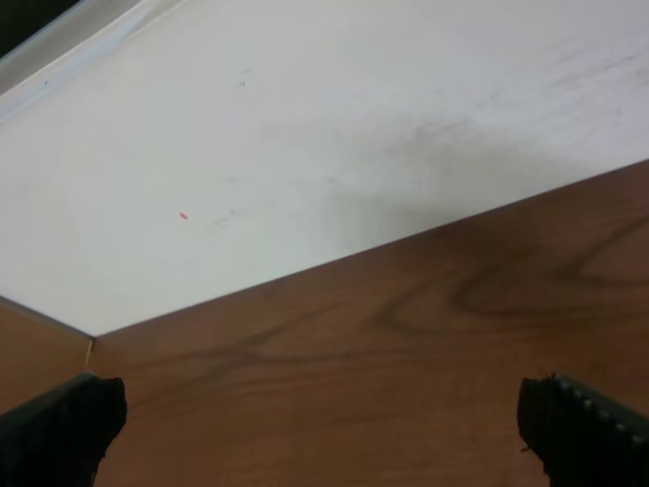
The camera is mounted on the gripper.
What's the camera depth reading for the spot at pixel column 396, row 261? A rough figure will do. About 54 cm.
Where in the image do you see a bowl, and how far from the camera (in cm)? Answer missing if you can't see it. missing
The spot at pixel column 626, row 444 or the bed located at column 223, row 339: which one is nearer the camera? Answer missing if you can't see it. missing
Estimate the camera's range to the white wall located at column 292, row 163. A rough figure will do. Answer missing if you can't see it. I'd say 45 cm.
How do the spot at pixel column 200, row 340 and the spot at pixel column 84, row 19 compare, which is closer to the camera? the spot at pixel column 84, row 19
